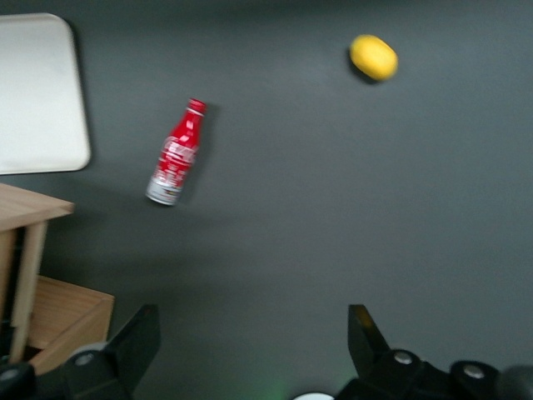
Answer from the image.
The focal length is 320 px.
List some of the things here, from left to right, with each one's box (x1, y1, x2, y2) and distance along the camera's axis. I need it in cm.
- white tray: [0, 13, 91, 174], 58.8 cm
- wooden drawer cabinet: [0, 184, 113, 373], 54.3 cm
- red bottle: [146, 98, 206, 205], 54.1 cm
- yellow lemon: [350, 35, 398, 81], 51.1 cm

